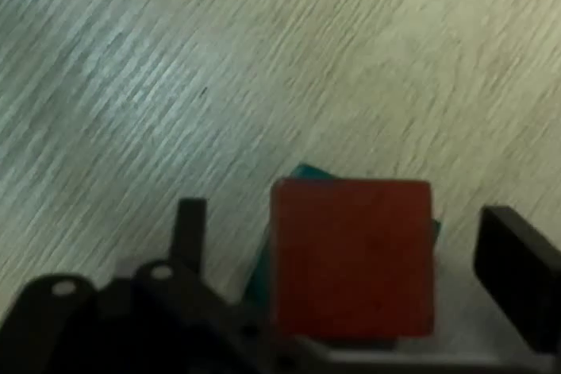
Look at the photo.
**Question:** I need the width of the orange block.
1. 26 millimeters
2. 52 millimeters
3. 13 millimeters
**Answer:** 2

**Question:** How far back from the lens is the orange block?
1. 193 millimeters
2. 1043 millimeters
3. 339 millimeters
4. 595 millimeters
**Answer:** 1

